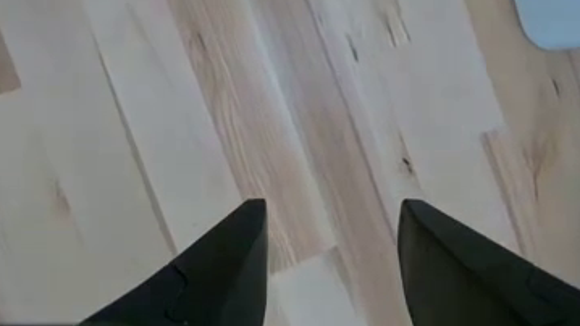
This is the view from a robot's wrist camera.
### Report the depth value at pixel 474,297. Report lengths in cm. Leave out the unit.
7.2

### Judging from the image, how far is pixel 401,154 from pixel 37,81 in cm? Leave out the unit.
21.2

### Depth-wise, how much farther is pixel 401,154 than pixel 37,154 in cm? Leave out the unit.
4.9

### How far does the camera sit from pixel 343,197 in cm? Leave out the unit.
31.6

### Distance of pixel 37,81 from camera < 21 cm? (Y/N)
N

### Distance of pixel 521,200 from the lens in cm? Leave out the unit.
34.5

### Find the real distance, not the image one, between pixel 343,197 and pixel 521,200. Report lengths in cm. Leave out the unit.
12.3

